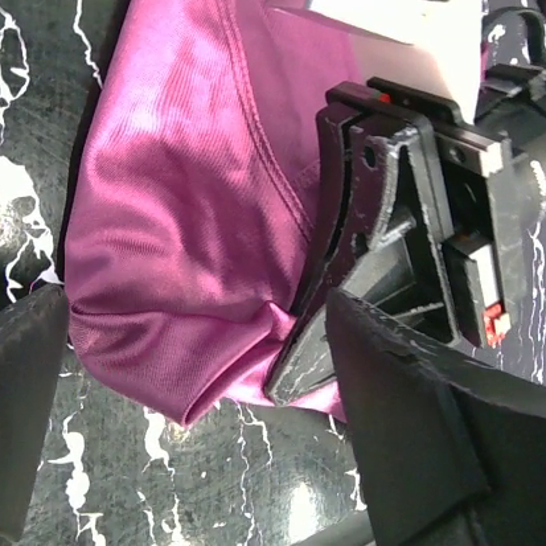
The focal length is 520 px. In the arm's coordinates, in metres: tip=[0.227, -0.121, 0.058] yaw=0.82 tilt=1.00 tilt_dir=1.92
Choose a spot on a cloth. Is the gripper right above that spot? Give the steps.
Cloth: at (195, 198)
Going straight down, the gripper lands at: (131, 285)
Offset right in the image ≈ 0.026 m
Offset up in the image ≈ 0.031 m
Image right, in the arm's axes = (cos(yaw), sin(yaw)) = (cos(0.82), sin(0.82)) = (0.682, 0.731)
Image up, in the arm's axes = (-sin(yaw), cos(yaw)) = (-0.731, 0.682)
Move = offset right · image right + offset up · image up = 0.026 · (0.682, 0.731) + 0.031 · (-0.731, 0.682) = (-0.005, 0.040) m
Goal = tip + move = (0.227, -0.121) + (-0.005, 0.040) = (0.222, -0.081) m
Length of the move = √((-0.005)² + 0.040²) = 0.040 m
Lined up (within 0.02 m)? 0.040 ≥ 0.02, so no
